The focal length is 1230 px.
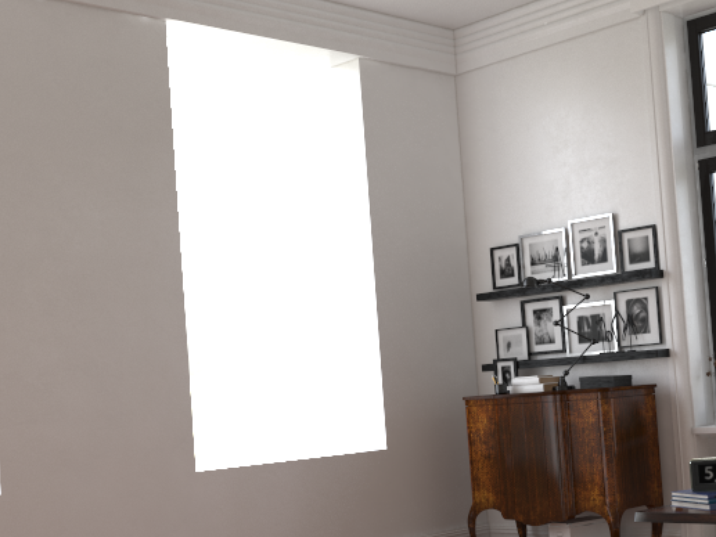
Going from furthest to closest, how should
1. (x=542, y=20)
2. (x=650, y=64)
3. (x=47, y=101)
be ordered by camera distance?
1. (x=542, y=20)
2. (x=650, y=64)
3. (x=47, y=101)

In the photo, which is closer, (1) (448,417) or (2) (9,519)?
(2) (9,519)

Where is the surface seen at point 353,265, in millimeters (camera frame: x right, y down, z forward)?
(-29, -21, 8812)

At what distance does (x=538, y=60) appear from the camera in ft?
29.3

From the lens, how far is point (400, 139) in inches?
355

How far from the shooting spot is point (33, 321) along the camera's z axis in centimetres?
681

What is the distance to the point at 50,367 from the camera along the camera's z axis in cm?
684

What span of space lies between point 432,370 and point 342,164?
1633 millimetres

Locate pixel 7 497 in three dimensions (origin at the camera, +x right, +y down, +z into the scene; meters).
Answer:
(-1.88, 1.23, 6.56)

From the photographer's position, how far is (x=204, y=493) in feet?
24.4

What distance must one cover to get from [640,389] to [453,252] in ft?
6.45

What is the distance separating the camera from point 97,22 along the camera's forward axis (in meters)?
7.35

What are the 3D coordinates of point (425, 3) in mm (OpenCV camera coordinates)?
(481, -1865, 8815)

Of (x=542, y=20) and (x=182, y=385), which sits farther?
(x=542, y=20)

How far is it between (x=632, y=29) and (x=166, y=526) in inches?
176

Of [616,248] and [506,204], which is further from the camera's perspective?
[506,204]

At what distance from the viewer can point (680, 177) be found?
8.13 m

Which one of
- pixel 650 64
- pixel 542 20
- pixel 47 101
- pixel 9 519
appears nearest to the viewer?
pixel 9 519

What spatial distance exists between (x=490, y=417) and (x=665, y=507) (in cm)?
360

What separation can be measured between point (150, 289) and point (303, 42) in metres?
2.14

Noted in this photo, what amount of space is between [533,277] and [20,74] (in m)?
3.61

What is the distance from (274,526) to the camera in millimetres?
7773

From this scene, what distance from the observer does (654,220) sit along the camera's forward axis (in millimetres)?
8182
